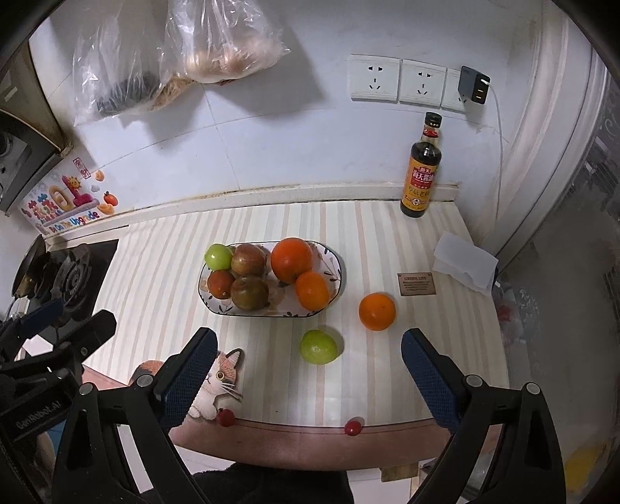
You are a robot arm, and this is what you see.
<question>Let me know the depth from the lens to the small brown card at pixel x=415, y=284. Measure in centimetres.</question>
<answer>42.2</answer>
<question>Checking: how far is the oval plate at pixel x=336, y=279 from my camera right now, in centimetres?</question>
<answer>41.8</answer>
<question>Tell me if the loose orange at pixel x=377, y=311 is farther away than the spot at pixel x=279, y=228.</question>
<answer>nope</answer>
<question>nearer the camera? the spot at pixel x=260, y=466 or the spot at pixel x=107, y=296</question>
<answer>spot at pixel x=260, y=466</answer>
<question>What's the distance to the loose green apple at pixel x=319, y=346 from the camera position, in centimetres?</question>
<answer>33.5</answer>
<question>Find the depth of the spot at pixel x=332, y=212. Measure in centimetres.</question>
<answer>53.5</answer>
